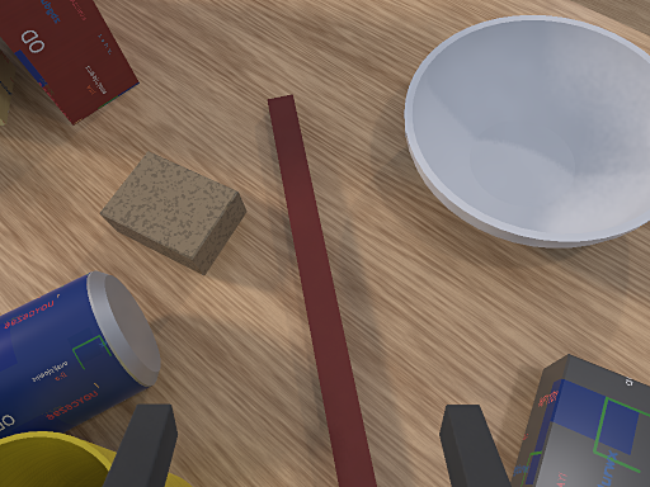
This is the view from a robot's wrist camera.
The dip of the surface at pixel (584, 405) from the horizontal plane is 0°.
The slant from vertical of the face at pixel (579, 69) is 39°.
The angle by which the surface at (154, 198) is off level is 0°.
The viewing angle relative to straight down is 25°.
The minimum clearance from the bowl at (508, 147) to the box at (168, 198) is 8.2 cm.
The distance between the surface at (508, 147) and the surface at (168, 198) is 17.3 cm.
